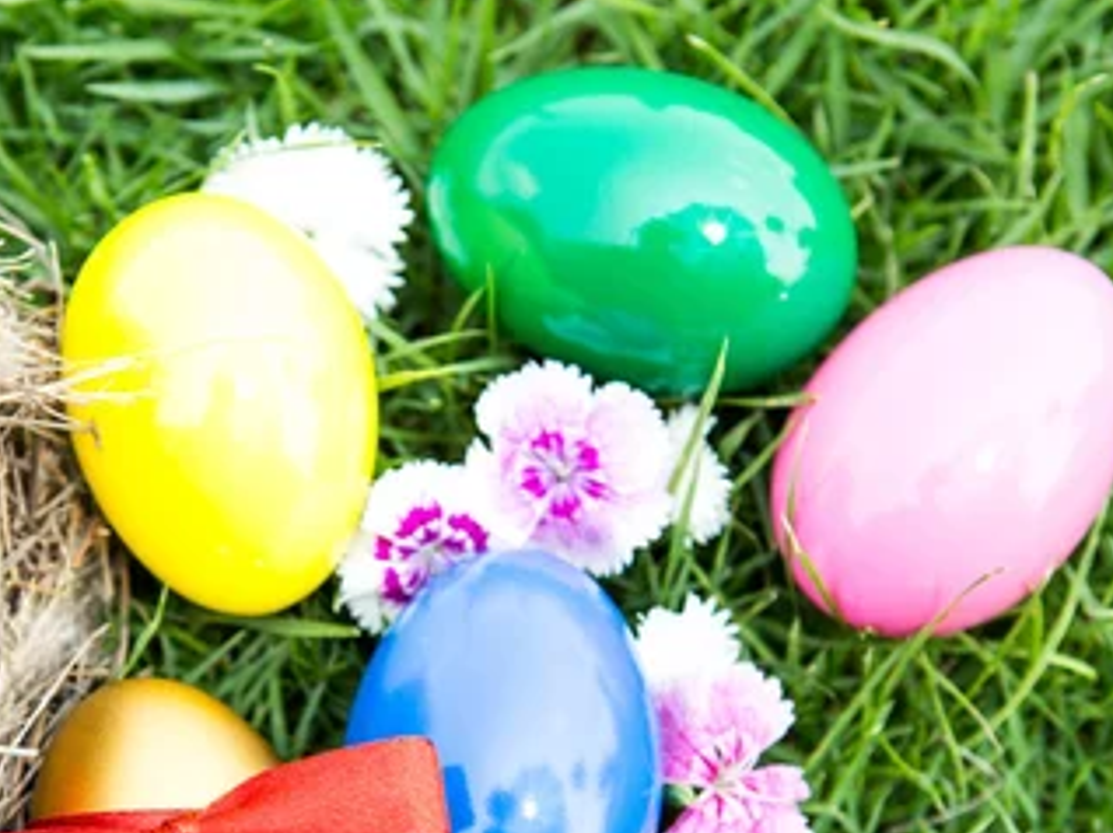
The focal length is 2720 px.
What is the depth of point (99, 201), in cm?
38.8
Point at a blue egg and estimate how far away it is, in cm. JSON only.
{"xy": [519, 761], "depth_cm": 34.3}
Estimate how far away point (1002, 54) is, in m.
0.39
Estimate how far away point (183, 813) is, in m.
0.35
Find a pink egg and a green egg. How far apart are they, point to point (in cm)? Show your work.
Pink egg: pixel (957, 442), depth ≈ 35.8 cm
Green egg: pixel (645, 225), depth ≈ 36.0 cm
Offset in the image plane ≈ 5.0 cm
Depth offset = 36.0 − 35.8 = 0.2 cm
Straight-line distance = √(offset in the image plane² + depth offset²) = √(5.0² + 0.2²) = 5.0 cm
